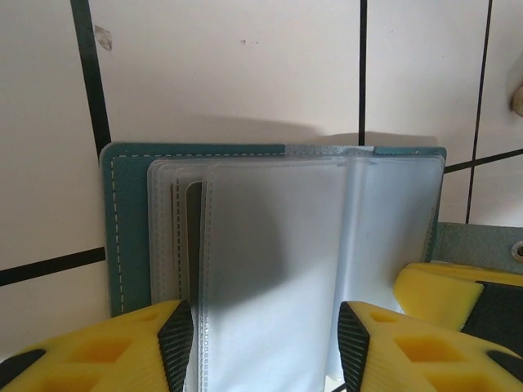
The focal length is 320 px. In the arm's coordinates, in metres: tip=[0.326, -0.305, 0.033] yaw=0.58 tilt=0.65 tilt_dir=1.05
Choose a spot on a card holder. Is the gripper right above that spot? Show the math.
Card holder: at (131, 233)
Spot straight below the gripper: (248, 302)
Offset right in the picture ≈ -0.030 m
Offset up in the picture ≈ 0.025 m
Picture right, in the arm's axes = (cos(yaw), sin(yaw)) = (cos(0.58), sin(0.58)) = (0.836, 0.548)
Picture up, in the arm's axes = (-sin(yaw), cos(yaw)) = (-0.548, 0.836)
Move = offset right × picture right + offset up × picture up = -0.030 × (0.836, 0.548) + 0.025 × (-0.548, 0.836) = (-0.039, 0.004) m
New position = tip + move = (0.326, -0.305) + (-0.039, 0.004) = (0.287, -0.301) m
Length of the move = √((-0.039)² + 0.004²) = 0.039 m
Lined up (within 0.02 m)? 0.039 ≥ 0.02, so no
